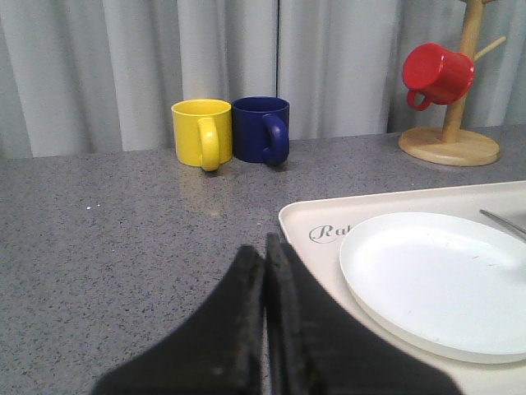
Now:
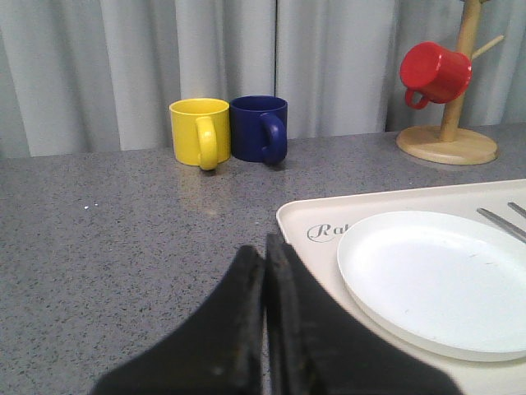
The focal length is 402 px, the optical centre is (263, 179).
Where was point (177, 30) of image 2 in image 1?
[180, 31]
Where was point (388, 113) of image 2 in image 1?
[390, 114]
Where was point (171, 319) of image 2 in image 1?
[173, 320]
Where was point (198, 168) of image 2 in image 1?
[200, 169]
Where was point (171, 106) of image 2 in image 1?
[173, 107]
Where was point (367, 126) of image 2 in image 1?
[369, 127]
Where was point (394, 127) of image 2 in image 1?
[396, 128]
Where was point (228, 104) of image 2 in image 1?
[230, 105]
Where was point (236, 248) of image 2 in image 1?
[237, 248]
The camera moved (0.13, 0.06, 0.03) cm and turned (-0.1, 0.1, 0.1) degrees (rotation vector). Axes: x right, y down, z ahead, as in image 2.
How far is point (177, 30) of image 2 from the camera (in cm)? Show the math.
In image 1: (180, 31)
Lens distortion: small
With the camera's turn undone = (180, 31) rotated by (0.1, -0.1, -0.1) degrees = (179, 30)
Disparity in x = 179 - 177 = 2 px, too small to triangulate
Estimated depth ≈ 60.4 cm
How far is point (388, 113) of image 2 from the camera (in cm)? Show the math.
In image 1: (390, 114)
Lens distortion: small
With the camera's turn undone = (390, 114) rotated by (0.1, -0.1, -0.1) degrees = (389, 113)
Disparity in x = 389 - 388 = 1 px, too small to triangulate
Estimated depth ≈ 74.0 cm
